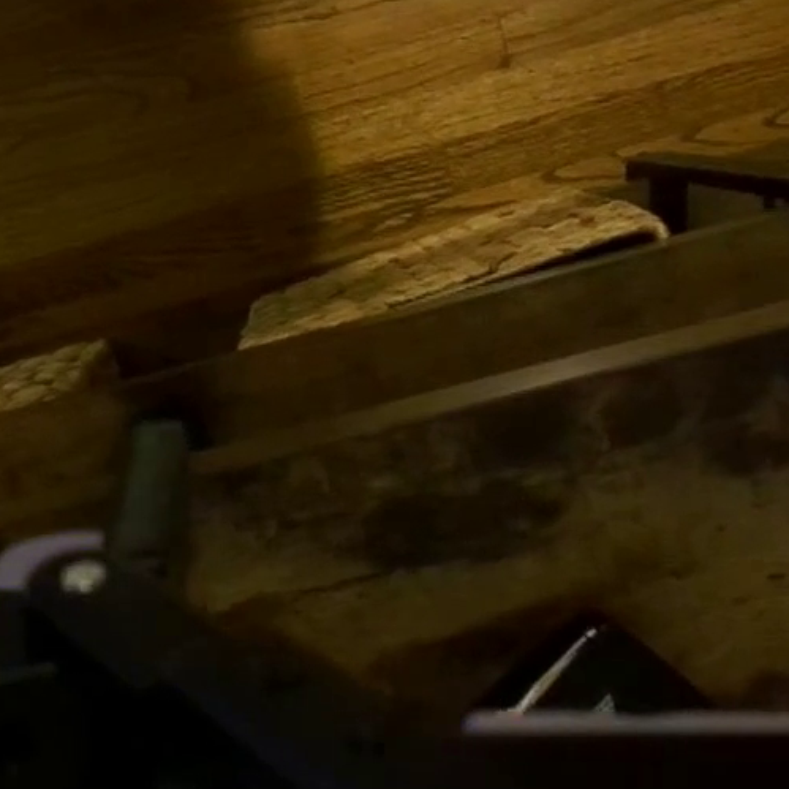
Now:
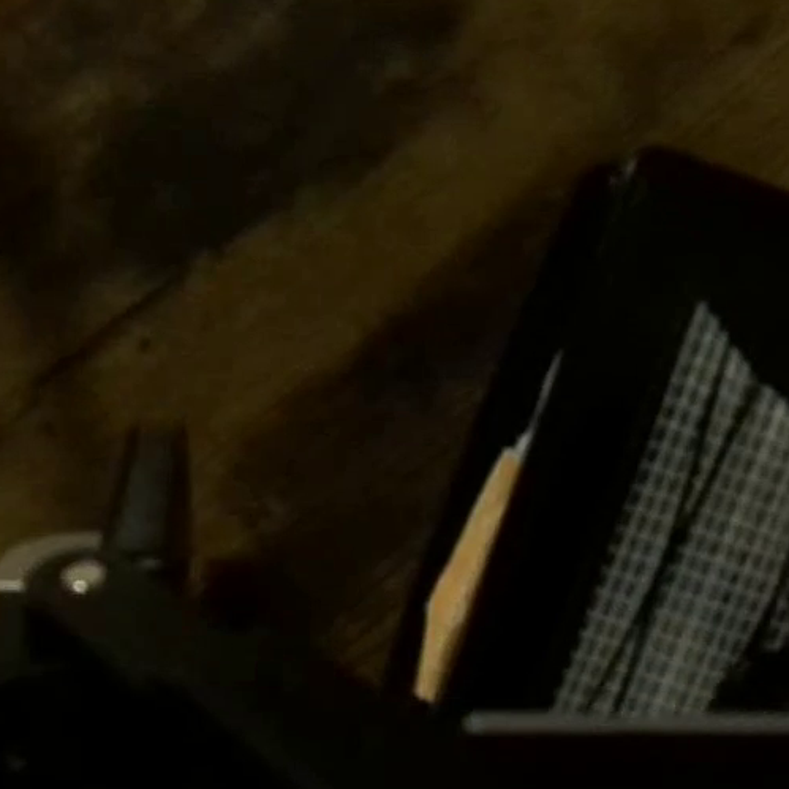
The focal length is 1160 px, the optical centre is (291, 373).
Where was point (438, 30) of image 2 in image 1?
[539, 511]
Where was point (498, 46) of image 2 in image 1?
[562, 528]
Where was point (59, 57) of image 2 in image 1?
[371, 457]
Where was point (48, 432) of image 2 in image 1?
[291, 608]
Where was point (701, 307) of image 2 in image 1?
[598, 691]
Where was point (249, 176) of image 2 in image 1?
[430, 537]
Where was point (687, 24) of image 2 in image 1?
[646, 551]
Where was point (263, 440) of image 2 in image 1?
[385, 650]
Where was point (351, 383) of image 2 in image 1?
[435, 641]
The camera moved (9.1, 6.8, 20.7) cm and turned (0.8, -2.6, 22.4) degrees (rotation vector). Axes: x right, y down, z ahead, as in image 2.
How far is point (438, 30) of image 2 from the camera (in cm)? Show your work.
Same point in image 1: (539, 511)
Lens distortion: small
Without the rotation = (539, 511) rotated by (-0.8, 2.6, -22.4) degrees = (631, 412)
Shift in y = 412 - 30 = 382 px
Pixels from centre = 412 - 373 = 39 px
Depth = (focal length * move down - pixels from centre * move ahead) / shift = (1160 * 6.8 - 39 * 20.7) / 382 = (7888 - 807.3) / 382 = 7080.7 / 382 = 18.5 cm
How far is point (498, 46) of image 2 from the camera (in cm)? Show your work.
Same point in image 1: (562, 528)
Lens distortion: small
Without the rotation = (562, 528) rotated by (-0.8, 2.6, -22.4) degrees = (660, 419)
Shift in y = 419 - 46 = 373 px
Pixels from centre = 419 - 373 = 46 px
Depth = (focal length * move down - pixels from centre * move ahead) / shift = (1160 * 6.8 - 46 * 20.7) / 373 = (7888 - 952.2) / 373 = 6935.8 / 373 = 18.6 cm
